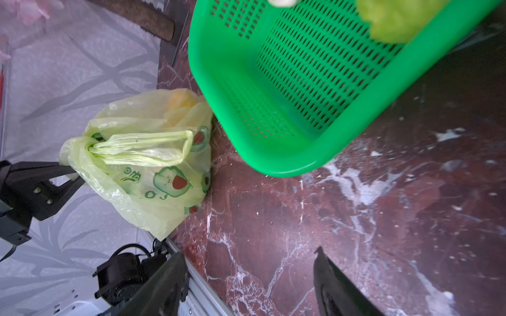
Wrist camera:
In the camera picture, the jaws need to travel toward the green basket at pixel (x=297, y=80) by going up.
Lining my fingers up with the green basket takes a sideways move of 0.066 m right.
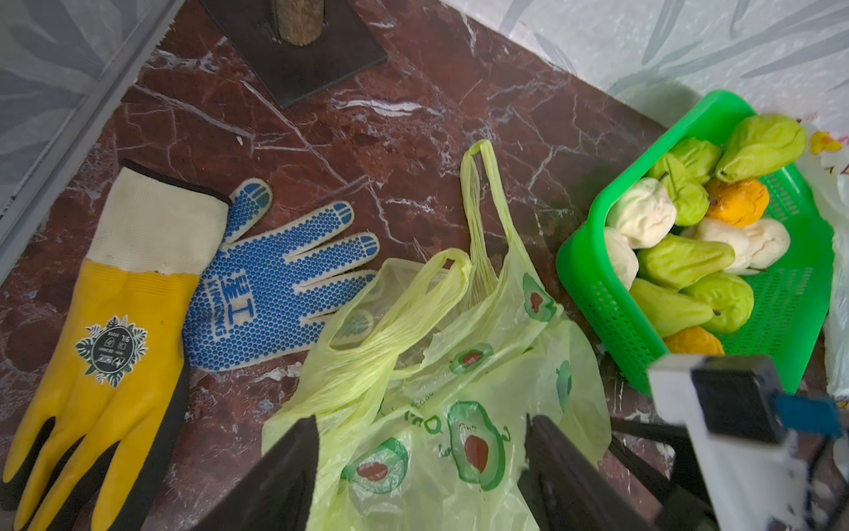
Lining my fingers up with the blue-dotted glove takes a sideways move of 0.132 m left.
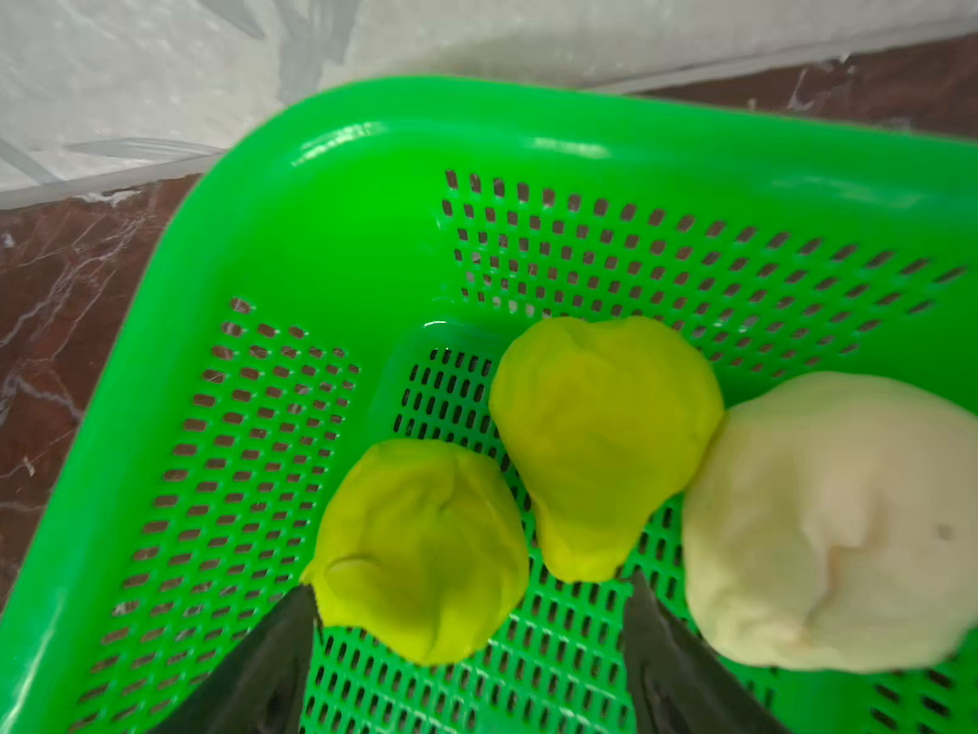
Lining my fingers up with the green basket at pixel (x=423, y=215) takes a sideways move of 0.015 m left.
